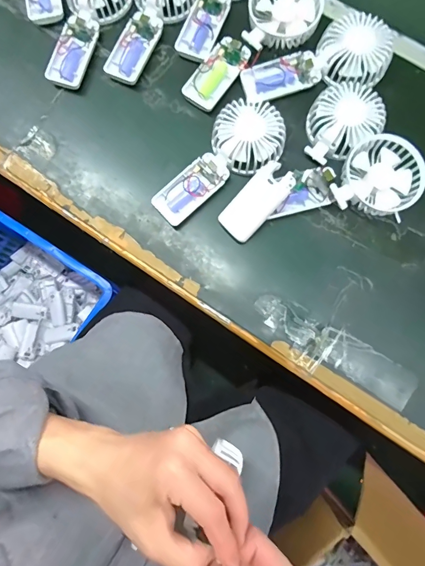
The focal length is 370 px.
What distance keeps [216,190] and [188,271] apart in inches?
4.10

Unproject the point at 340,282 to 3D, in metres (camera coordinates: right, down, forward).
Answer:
(0.150, -0.001, 0.429)

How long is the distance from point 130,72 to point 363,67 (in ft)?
0.940

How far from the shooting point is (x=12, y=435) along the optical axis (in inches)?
11.55

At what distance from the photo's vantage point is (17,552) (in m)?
0.251

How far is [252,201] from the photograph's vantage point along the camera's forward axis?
41.8 centimetres

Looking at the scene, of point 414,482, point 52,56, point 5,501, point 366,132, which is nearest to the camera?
point 5,501

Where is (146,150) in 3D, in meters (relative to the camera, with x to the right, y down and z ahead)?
(-0.085, -0.169, 0.464)

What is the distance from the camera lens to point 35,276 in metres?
1.051

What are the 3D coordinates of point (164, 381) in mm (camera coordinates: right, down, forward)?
(-70, 142, 531)

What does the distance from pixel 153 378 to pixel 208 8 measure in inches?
19.69

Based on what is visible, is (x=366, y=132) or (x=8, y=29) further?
(x=8, y=29)

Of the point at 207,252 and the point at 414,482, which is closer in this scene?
the point at 207,252

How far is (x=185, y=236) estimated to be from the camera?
44.8cm

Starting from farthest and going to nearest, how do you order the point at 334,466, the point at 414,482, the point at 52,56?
the point at 414,482
the point at 334,466
the point at 52,56

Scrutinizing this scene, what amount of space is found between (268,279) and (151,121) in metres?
0.252

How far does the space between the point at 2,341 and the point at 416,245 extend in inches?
38.32

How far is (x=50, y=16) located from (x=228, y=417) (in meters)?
0.605

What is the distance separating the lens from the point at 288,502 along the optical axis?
0.499 meters

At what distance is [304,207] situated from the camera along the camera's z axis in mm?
431

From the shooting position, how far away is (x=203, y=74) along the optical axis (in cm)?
45.7

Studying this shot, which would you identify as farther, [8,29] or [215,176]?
[8,29]

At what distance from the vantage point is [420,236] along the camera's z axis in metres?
0.433
